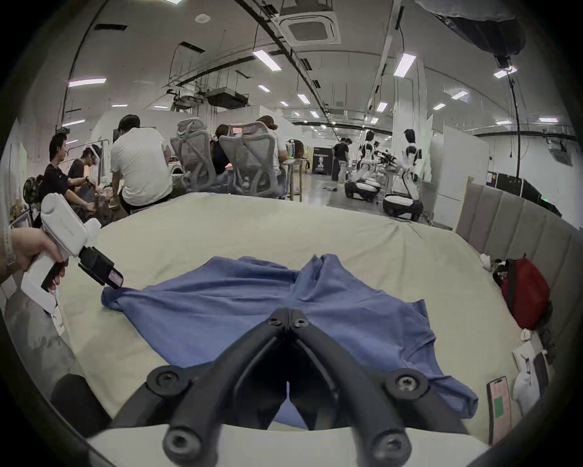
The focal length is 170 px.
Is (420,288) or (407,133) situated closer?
(420,288)

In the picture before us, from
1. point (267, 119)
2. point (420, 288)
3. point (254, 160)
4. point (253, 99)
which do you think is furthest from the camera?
point (253, 99)

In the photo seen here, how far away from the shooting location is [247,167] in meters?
1.391

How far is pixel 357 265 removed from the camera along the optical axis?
46.3 centimetres

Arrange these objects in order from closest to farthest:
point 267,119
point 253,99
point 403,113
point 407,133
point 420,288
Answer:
point 420,288 < point 267,119 < point 407,133 < point 403,113 < point 253,99

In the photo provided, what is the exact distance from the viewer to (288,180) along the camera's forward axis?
1.769m

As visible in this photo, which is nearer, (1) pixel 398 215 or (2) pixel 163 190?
(2) pixel 163 190

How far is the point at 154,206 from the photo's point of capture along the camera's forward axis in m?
0.931

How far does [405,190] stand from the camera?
2.799 meters

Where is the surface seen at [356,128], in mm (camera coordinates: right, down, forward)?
(2844, -4625, 6390)

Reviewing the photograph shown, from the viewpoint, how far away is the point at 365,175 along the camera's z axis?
11.522 feet

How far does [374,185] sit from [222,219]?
360.8 centimetres

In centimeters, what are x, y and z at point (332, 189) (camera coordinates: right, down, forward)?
(104.6, -114.0, 426.3)

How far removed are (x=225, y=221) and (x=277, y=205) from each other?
0.356 m

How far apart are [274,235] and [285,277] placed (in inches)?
10.22

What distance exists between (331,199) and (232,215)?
3073 mm

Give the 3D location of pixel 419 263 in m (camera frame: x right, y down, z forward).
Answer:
(0.433, 0.100, 0.477)

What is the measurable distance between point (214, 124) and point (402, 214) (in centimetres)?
801.9

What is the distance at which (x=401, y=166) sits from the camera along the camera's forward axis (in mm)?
2259

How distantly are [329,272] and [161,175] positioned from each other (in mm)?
1372

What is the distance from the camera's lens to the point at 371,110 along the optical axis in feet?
18.777

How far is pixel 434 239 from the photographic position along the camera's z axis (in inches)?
26.11

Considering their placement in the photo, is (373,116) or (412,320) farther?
(373,116)
